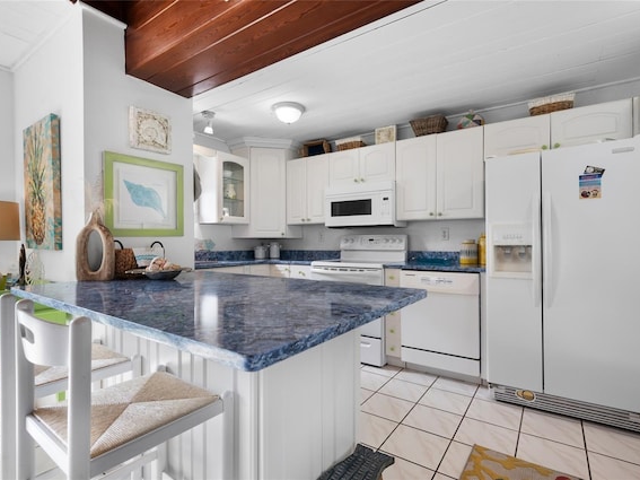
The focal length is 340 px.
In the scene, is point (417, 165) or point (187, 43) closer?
point (187, 43)

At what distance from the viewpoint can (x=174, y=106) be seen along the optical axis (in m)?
2.16

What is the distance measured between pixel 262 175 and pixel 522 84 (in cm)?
269

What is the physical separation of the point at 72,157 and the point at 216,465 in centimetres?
169

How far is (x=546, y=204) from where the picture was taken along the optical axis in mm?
2176

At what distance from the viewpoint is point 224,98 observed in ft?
9.66

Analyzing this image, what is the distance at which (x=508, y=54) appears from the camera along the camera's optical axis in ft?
7.45

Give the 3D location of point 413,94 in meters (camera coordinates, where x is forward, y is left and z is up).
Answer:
(2.88, -0.79, 1.23)

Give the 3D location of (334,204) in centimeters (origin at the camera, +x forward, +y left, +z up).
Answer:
(369, -16, 38)

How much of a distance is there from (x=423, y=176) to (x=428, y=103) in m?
0.65

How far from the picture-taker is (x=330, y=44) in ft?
7.08

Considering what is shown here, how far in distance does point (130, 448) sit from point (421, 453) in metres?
1.55

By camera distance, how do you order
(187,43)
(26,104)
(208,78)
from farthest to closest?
(26,104) > (208,78) > (187,43)

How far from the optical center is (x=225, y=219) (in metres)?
3.74

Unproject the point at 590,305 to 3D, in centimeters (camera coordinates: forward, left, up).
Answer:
(205, -164, -40)

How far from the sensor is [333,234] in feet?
13.5

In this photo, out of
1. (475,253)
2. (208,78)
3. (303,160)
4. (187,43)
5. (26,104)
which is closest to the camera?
(187,43)

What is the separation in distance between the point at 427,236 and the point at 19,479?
329 cm

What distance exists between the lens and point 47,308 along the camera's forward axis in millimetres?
1747

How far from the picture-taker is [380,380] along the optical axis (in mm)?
2788

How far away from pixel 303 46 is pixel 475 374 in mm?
2545

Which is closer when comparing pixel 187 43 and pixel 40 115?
pixel 187 43

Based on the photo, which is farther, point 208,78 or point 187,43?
point 208,78
